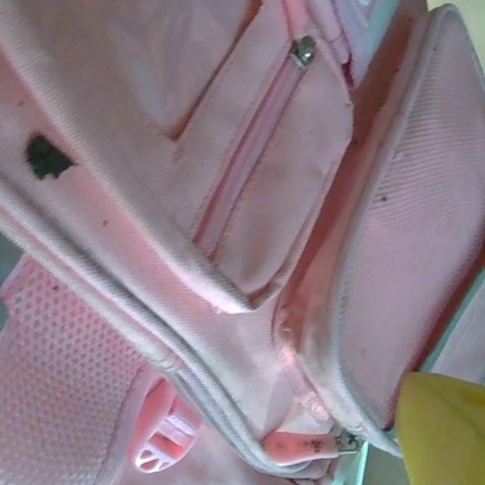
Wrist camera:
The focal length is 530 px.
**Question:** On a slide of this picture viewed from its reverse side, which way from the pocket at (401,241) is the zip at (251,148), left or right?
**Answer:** right

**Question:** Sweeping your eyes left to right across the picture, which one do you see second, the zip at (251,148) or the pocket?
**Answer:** the pocket

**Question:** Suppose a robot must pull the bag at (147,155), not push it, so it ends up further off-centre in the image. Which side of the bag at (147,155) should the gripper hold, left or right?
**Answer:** left

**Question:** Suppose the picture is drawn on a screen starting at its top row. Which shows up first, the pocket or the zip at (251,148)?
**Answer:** the zip

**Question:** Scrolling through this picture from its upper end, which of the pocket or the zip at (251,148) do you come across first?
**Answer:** the zip

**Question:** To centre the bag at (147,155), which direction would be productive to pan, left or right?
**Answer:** left

